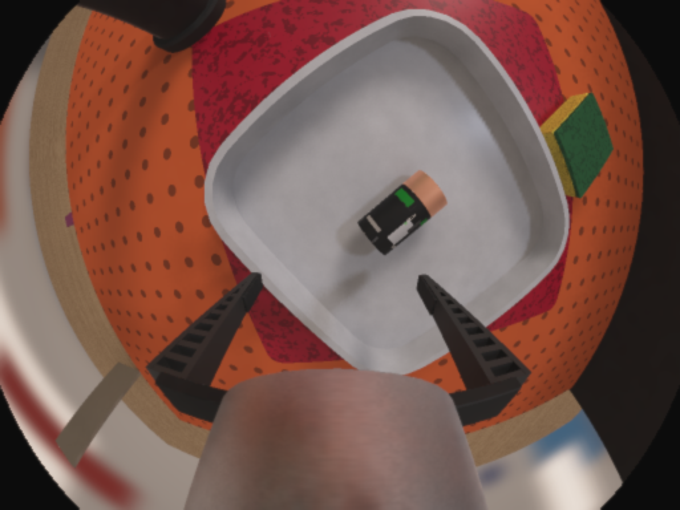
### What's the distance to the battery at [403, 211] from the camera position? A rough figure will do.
15 cm

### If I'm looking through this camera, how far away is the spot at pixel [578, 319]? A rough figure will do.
22 cm

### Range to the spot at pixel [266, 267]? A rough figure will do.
17 cm

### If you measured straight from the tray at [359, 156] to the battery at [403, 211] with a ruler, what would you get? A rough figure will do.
6 cm

